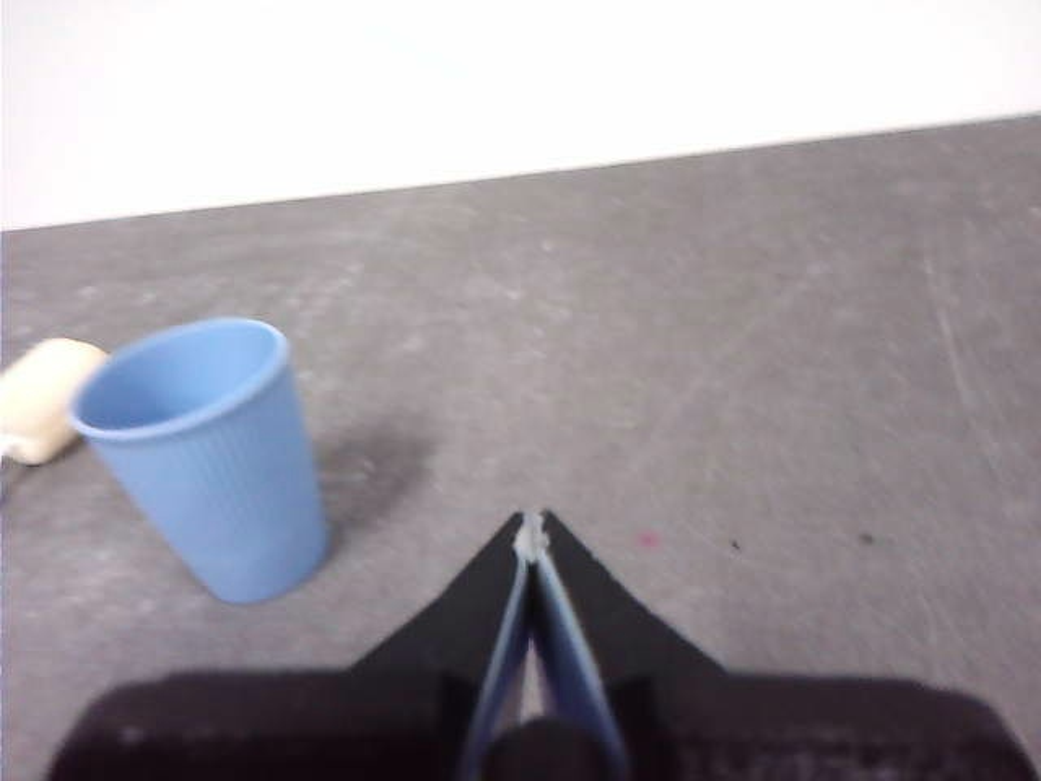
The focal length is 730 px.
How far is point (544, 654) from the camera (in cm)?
11.1
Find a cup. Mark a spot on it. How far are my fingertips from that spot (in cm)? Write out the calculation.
Where the fingertips would meet: at (532, 529), depth: about 13.4 cm
Cup: at (200, 456), depth: about 26.8 cm
Ahead = object depth - fingertip depth = 26.8 - 13.4 = 13.4 cm
Right of the fingertips: about -12.1 cm
Down from the fingertips: about -0.1 cm
Straight-line distance = sqrt(ahead^2 + right^2 + down^2) = sqrt(13.4^2 + (-12.1)^2 + (-0.1)^2) = 18.1 cm
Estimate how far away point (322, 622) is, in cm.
30.8
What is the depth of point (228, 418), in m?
0.27
